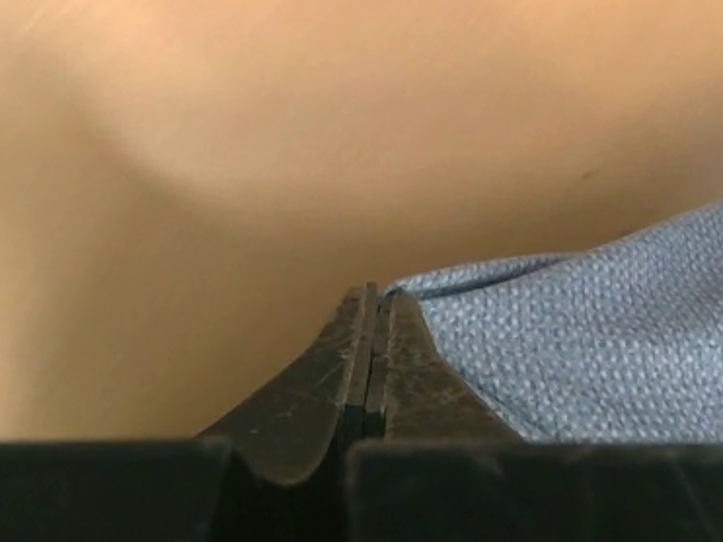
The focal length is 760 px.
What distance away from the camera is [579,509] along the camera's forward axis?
0.033 meters

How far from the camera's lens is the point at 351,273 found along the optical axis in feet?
0.895

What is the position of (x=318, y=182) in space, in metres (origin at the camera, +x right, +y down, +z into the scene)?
(-0.014, -0.031, 0.262)

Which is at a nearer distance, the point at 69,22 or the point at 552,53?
the point at 69,22

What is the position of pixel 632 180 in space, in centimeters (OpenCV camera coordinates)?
(11.4, -3.8, 31.1)

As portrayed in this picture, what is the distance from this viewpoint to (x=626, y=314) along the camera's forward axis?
171 mm

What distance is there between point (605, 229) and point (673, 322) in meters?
0.145

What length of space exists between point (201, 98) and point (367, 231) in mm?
73

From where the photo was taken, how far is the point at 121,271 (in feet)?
0.801

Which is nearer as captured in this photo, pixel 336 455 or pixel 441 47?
pixel 336 455

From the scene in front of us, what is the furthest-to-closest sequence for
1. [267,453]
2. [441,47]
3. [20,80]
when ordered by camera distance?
1. [441,47]
2. [20,80]
3. [267,453]

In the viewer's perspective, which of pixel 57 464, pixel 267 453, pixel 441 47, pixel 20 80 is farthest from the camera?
pixel 441 47

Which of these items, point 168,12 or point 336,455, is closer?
point 336,455

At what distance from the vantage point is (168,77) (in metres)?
0.237

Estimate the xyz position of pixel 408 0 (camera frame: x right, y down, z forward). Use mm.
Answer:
(16, -94, 260)

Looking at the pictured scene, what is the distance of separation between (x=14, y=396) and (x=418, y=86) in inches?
6.49

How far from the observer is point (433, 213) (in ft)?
0.918

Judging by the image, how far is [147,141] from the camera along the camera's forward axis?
239mm

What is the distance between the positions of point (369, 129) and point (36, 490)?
237 millimetres

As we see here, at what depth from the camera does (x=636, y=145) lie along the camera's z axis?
309 mm

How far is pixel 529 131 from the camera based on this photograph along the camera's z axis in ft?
0.945

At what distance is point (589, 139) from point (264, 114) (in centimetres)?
13.3
